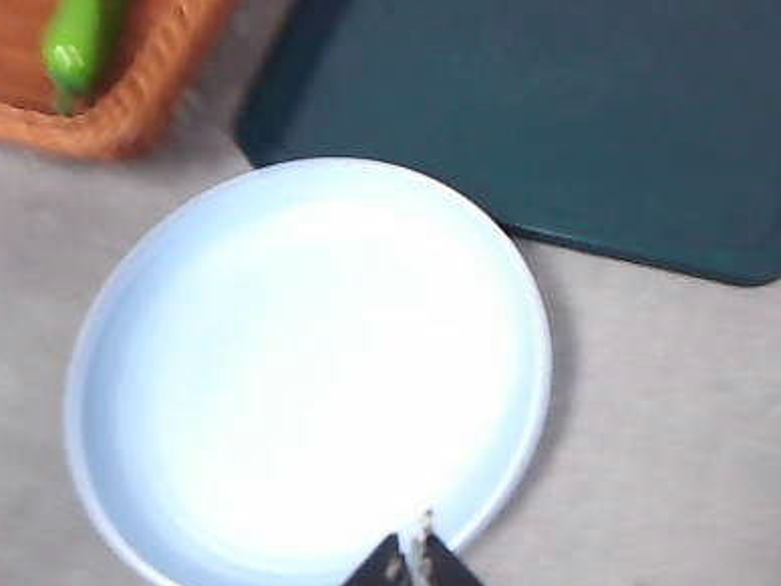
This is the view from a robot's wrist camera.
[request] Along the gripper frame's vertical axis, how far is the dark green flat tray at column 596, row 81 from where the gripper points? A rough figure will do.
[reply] Up 2 inches.
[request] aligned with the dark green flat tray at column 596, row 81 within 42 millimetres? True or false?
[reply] false
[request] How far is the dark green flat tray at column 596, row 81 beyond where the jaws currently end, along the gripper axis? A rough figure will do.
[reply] Roughly 13 inches.
